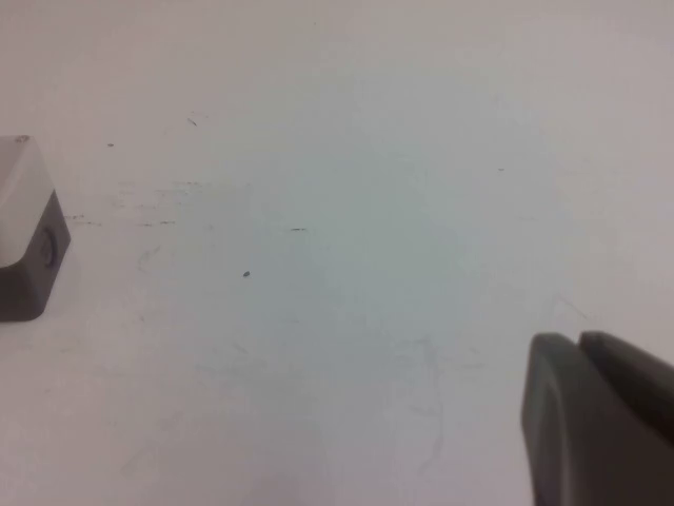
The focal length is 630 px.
Looking at this photo, what's the depth of the box seen at (26, 232)?
(1) 30.9 cm
(2) 14.7 cm
(3) 64.9 cm
(1)

Looking at this photo, what's the depth of the surface at (260, 438)?
(1) 12.3 cm
(2) 26.4 cm
(2)

Looking at this photo, what's the depth of the surface at (411, 160)?
(1) 87.1 cm
(2) 42.8 cm
(2)

Looking at this photo, what's the depth of the surface at (23, 357)?
(1) 54.1 cm
(2) 9.5 cm
(3) 16.9 cm
(4) 30.2 cm
(4)

